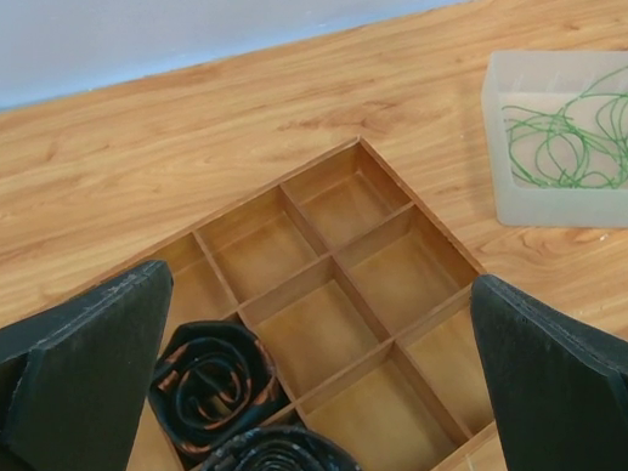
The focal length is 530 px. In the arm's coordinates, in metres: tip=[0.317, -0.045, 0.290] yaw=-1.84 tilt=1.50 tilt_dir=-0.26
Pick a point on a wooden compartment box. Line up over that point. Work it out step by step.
Wooden compartment box: pixel (328, 262)
Going straight down, the gripper lands at: (349, 446)
Offset right in the image: about -0.017 m
Offset up in the image: about 0.147 m
Image right, in the arm's axes = (cos(yaw), sin(yaw)) = (cos(-1.84), sin(-1.84)) = (-0.266, -0.964)
Image up, in the arm's axes = (-sin(yaw), cos(yaw)) = (0.964, -0.266)
Move = offset right * image right + offset up * image up = -0.017 * (-0.266, -0.964) + 0.147 * (0.964, -0.266) = (0.146, -0.023) m
Goal = tip + move = (0.317, -0.045) + (0.146, -0.023) = (0.463, -0.068) m
Distance to move = sqrt(0.146^2 + (-0.023)^2) = 0.148 m
Lined up to begin with (within 0.02 m)? 0.148 >= 0.02, so no
